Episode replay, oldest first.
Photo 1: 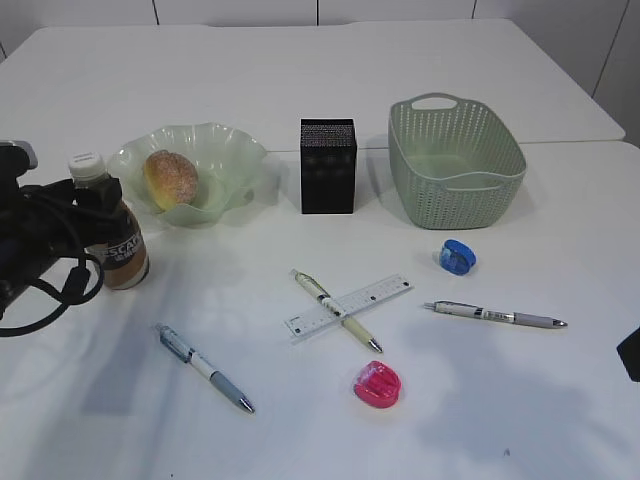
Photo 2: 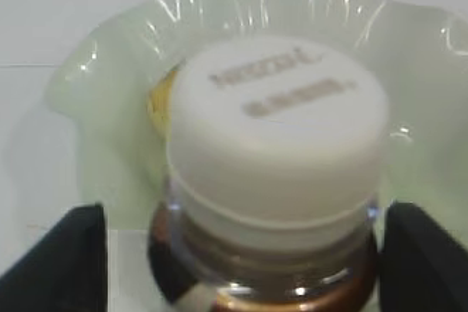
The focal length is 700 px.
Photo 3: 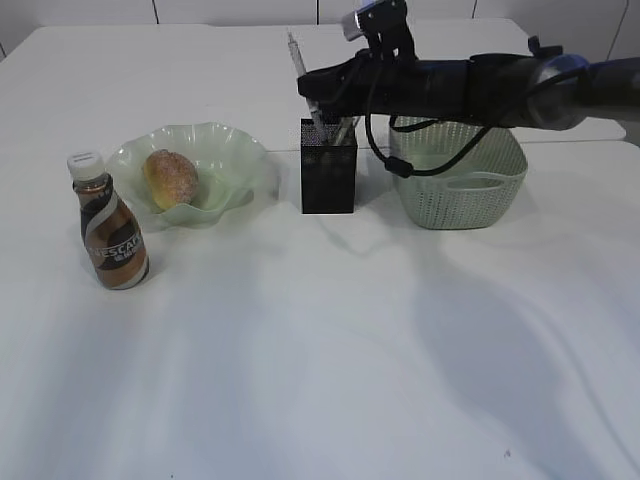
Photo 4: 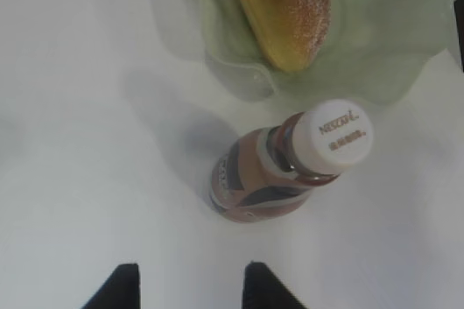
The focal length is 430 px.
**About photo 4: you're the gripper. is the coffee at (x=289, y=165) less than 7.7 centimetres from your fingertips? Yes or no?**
No.

